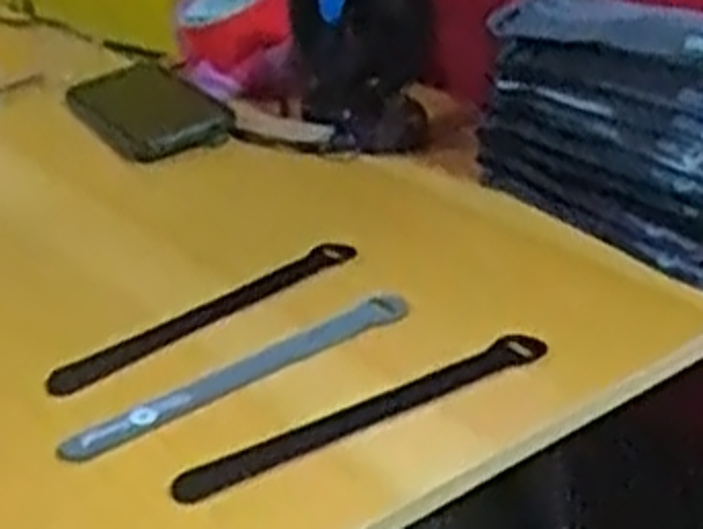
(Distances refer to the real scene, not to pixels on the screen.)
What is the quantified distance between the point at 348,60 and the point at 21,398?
1.497 ft

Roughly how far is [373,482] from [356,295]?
0.564ft

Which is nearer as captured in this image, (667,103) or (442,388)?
(442,388)

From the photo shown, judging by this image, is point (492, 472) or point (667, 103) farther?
point (667, 103)

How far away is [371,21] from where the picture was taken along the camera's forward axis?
1.036 metres

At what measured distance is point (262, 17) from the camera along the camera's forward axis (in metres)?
1.250

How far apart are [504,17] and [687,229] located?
0.694 feet

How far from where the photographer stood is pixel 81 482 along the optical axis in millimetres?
636

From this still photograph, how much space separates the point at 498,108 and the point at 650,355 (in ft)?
0.923

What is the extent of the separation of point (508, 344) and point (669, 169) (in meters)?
0.174

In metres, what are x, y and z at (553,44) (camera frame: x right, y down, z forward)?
(0.132, -0.144, 0.885)

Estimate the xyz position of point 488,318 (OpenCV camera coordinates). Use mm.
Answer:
(76, 30, 742)

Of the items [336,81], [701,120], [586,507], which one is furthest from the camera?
[586,507]

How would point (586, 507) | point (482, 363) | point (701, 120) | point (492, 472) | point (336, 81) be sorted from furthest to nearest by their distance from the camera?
point (586, 507)
point (336, 81)
point (701, 120)
point (482, 363)
point (492, 472)

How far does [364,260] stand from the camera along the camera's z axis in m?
0.835

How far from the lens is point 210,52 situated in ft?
4.010

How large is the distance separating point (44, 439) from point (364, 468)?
0.161 metres

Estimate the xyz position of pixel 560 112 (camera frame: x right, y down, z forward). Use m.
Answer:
(0.136, -0.099, 0.883)

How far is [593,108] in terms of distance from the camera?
85.8 centimetres

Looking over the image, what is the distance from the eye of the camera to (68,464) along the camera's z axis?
64.1 cm

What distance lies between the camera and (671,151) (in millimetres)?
807

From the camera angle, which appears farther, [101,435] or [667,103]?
[667,103]

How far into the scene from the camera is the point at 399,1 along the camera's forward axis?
102.3 centimetres
